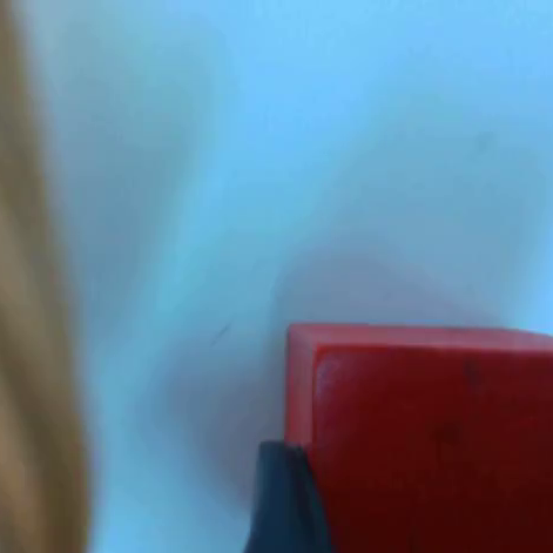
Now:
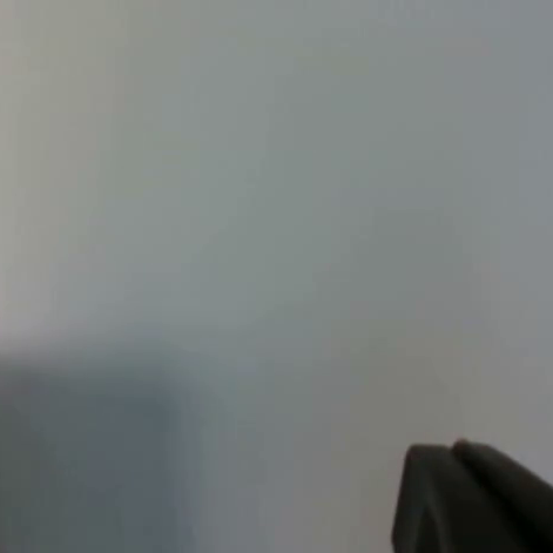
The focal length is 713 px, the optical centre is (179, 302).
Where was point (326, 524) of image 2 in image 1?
out of view
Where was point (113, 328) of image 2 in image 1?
out of view
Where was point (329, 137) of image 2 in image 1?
out of view
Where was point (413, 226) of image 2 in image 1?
out of view
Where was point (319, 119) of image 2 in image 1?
out of view
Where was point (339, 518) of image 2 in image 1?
out of view
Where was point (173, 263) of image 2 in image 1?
out of view
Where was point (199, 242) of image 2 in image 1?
out of view
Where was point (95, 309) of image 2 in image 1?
out of view
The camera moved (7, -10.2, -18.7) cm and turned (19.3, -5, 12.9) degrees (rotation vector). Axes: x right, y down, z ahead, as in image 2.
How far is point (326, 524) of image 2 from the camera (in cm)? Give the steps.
In image 1: out of view, so can't triangulate
Depth by eye ≈ 33.2 cm
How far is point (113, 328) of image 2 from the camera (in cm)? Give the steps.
In image 1: out of view, so can't triangulate
Depth by eye ≈ 39.3 cm
